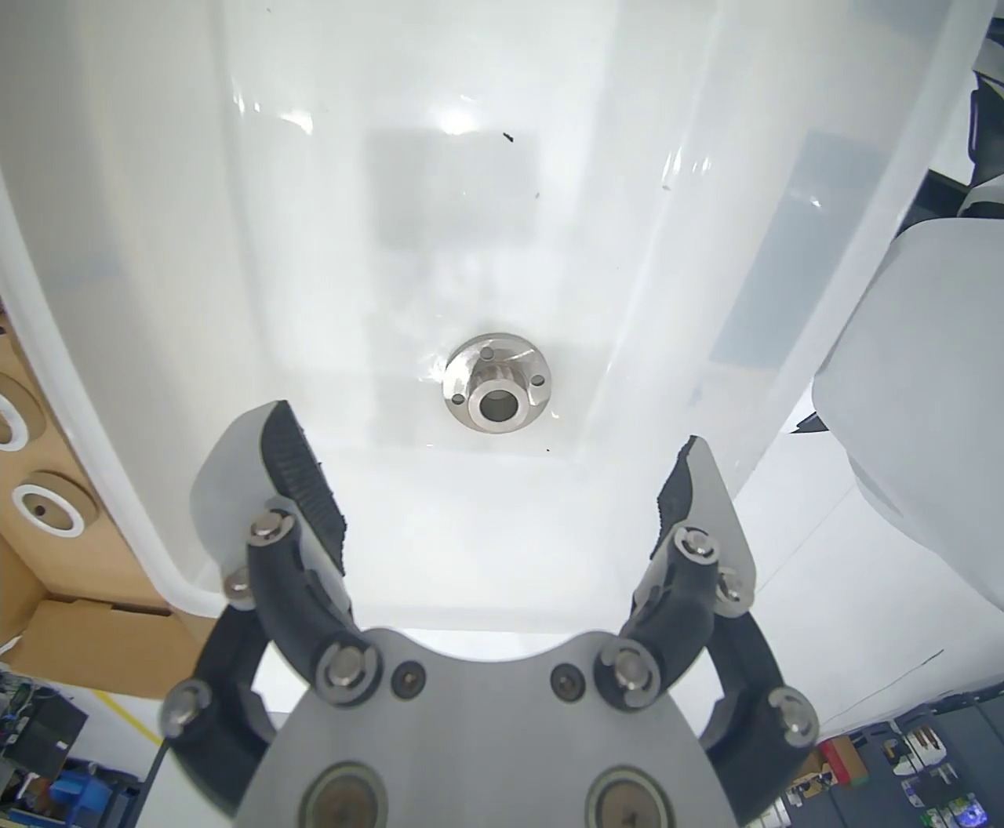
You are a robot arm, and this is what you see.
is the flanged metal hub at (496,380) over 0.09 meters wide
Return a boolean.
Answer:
false
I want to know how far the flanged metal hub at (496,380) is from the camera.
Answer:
0.182 meters
